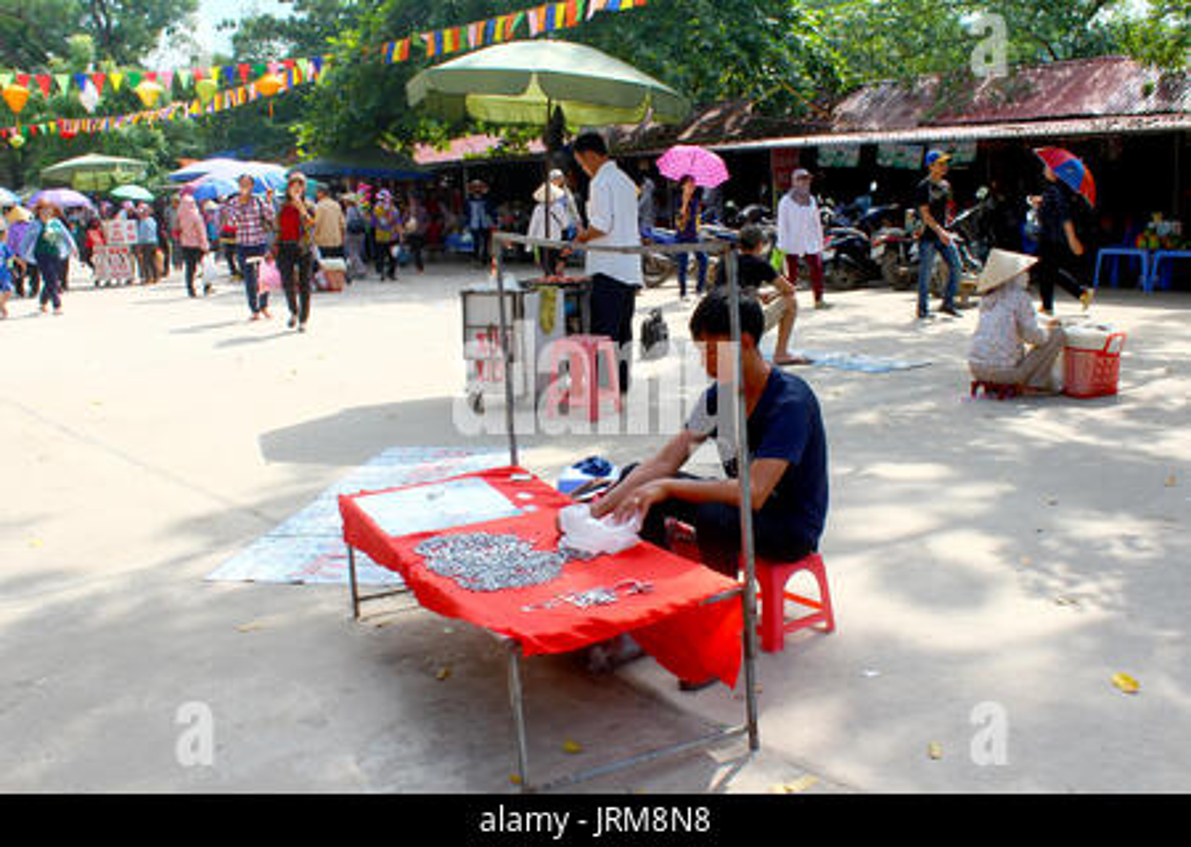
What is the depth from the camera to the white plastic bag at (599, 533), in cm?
341.2
